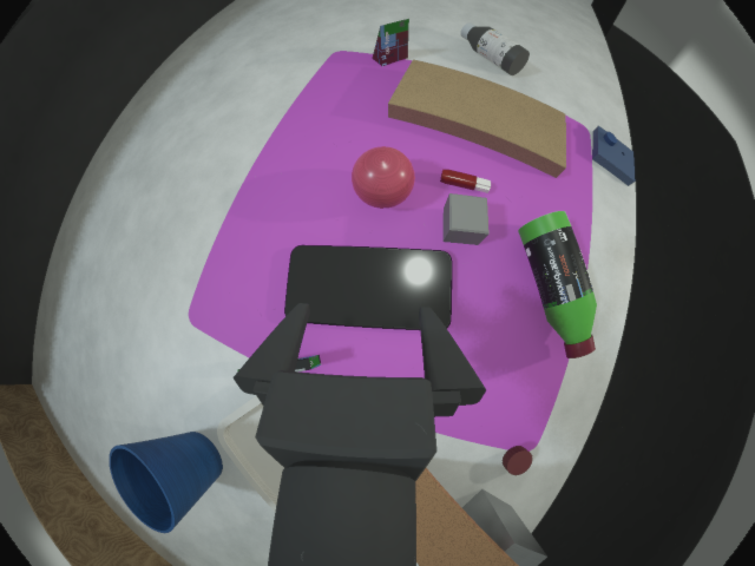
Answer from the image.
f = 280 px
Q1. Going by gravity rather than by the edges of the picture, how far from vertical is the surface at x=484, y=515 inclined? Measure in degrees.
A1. 0 deg

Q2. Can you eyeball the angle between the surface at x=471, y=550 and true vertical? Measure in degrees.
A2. 40 deg

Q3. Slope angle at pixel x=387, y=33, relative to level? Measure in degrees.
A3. 90 deg

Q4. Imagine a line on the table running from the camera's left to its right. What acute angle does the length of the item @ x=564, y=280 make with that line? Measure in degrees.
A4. 75 deg

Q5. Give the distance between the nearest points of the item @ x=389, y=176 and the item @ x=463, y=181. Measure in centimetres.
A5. 3 cm

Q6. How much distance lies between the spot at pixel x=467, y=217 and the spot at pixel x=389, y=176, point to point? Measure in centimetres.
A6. 7 cm

